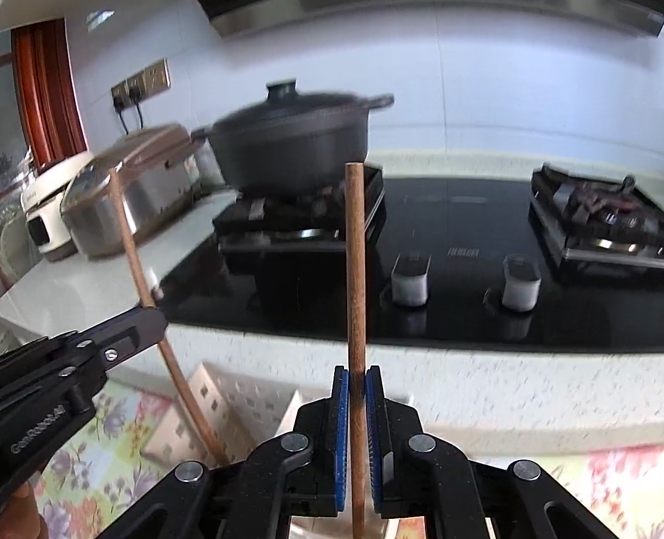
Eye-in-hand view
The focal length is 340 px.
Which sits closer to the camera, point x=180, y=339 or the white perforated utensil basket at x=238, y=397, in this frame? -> The white perforated utensil basket at x=238, y=397.
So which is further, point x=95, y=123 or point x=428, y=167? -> Point x=95, y=123.
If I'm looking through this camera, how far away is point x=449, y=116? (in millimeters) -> 620 mm.
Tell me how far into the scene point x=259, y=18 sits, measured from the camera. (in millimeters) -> 525 mm.
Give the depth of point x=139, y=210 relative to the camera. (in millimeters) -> 578 mm.
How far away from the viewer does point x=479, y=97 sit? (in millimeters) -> 575 mm.
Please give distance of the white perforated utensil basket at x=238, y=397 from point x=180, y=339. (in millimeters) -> 145 mm.
